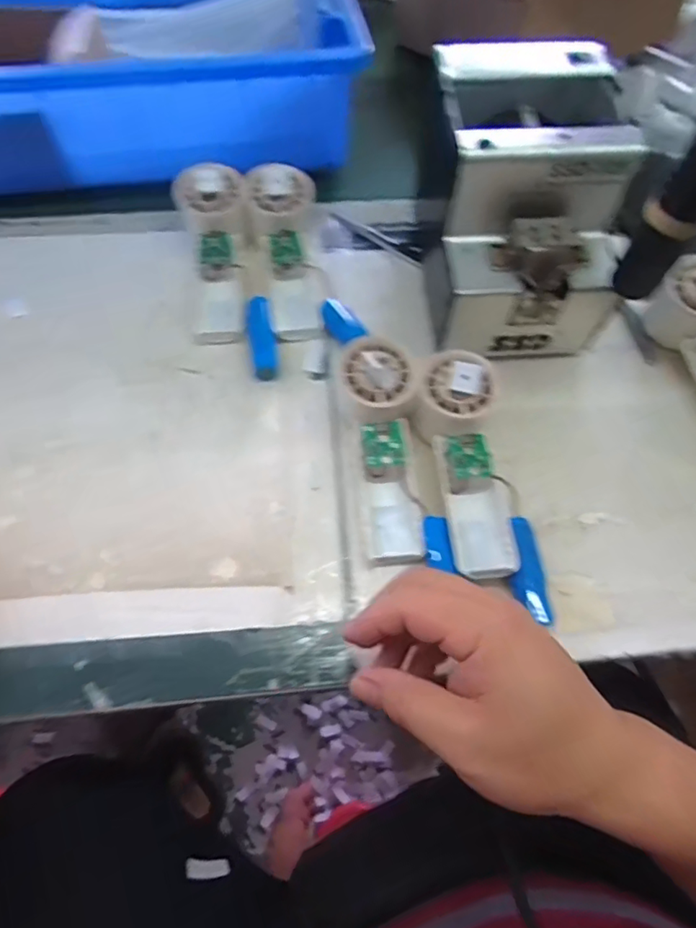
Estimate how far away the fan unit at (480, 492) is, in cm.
37.7
